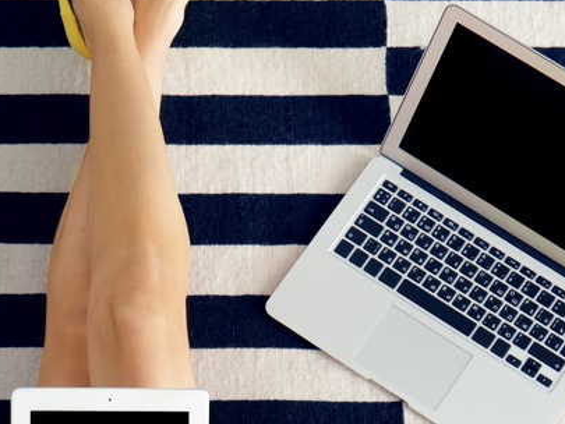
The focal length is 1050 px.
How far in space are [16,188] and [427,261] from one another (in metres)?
0.52

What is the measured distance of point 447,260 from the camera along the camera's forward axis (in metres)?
1.31

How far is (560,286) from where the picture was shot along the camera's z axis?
1.30 metres

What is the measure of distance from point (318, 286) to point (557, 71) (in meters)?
0.37

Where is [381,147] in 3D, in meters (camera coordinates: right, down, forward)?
(0.12, -0.08, 1.33)

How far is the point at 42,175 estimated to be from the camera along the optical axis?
134cm

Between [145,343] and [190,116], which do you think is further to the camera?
[190,116]

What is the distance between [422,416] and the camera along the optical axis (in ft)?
4.29

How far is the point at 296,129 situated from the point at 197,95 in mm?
137

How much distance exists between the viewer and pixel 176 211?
120 cm

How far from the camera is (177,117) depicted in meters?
1.38

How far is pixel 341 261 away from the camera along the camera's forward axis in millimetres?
1323

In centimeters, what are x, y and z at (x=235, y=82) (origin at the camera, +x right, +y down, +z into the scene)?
(-6, -17, 140)

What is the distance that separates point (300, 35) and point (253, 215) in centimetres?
25

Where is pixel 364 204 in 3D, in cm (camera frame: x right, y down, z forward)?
(10, -1, 133)

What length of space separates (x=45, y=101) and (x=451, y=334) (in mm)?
592

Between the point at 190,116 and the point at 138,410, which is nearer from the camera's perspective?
the point at 138,410

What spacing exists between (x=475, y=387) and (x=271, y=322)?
253 millimetres

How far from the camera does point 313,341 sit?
1.30 m

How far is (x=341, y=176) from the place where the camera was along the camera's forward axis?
54.4 inches
